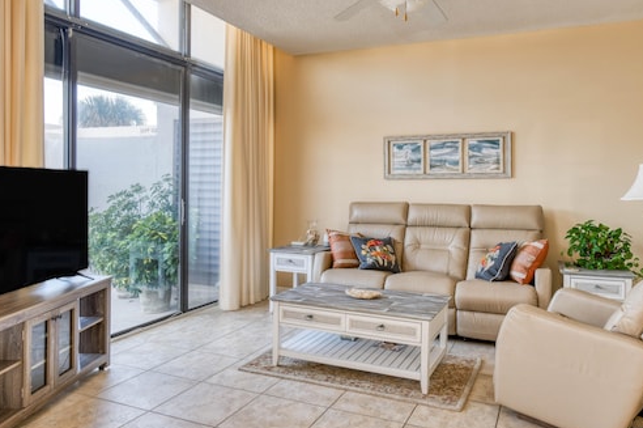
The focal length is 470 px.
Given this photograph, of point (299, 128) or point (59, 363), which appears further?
point (299, 128)

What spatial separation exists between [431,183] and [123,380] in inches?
128

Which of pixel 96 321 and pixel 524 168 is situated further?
pixel 524 168

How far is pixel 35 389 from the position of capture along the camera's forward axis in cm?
259

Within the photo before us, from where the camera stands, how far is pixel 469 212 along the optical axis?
14.4 ft

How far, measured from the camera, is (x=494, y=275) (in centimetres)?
379

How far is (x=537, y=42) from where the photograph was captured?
431 centimetres

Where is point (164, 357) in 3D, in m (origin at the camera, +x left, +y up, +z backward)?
(1.14, -1.04, -3.46)

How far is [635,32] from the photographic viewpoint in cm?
398

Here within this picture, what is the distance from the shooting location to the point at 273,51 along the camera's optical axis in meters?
5.45

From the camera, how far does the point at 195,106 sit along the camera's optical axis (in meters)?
4.73

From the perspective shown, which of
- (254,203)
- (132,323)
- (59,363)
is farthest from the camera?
(254,203)

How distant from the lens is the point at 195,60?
4.62m

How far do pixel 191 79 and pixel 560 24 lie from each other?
349 centimetres

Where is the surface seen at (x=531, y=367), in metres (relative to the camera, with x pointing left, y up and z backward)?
(-1.06, -0.77, -2.29)

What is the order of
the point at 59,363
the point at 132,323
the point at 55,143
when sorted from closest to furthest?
the point at 59,363 < the point at 55,143 < the point at 132,323

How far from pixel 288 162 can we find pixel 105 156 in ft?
7.25

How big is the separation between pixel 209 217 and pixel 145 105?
49.8 inches

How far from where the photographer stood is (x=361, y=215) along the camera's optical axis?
481 cm

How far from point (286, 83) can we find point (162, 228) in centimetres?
228

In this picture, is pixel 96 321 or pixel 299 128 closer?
pixel 96 321

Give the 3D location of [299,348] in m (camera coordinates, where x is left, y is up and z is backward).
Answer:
(0.15, -0.96, -3.36)

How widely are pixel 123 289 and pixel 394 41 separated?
3454mm
